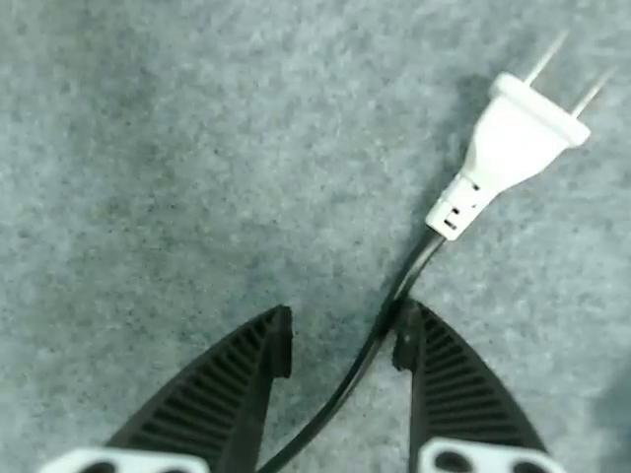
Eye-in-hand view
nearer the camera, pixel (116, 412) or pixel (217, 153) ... pixel (217, 153)
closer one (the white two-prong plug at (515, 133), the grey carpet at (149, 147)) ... the white two-prong plug
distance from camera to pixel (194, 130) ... 139 mm
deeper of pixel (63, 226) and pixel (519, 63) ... pixel (63, 226)
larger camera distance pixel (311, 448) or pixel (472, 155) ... pixel (311, 448)
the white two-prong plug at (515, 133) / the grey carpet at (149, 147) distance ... 109 mm
